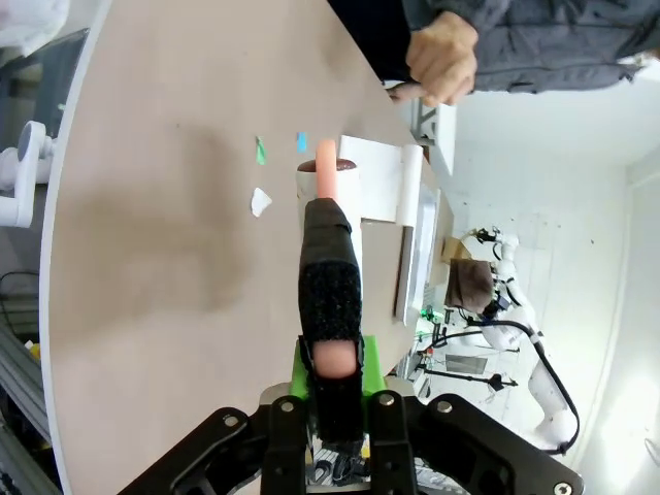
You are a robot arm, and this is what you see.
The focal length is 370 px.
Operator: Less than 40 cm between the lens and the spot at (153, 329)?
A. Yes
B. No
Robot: A. Yes
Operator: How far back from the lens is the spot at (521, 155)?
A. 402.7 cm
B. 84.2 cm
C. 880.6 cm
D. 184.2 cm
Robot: A. 402.7 cm
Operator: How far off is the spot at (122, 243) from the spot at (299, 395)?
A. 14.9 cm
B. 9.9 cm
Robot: A. 14.9 cm
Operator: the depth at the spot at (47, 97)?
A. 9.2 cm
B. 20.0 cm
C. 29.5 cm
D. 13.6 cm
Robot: D. 13.6 cm
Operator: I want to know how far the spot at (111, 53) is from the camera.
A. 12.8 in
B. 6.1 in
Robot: B. 6.1 in
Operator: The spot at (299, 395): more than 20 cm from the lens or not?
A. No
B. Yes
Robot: A. No
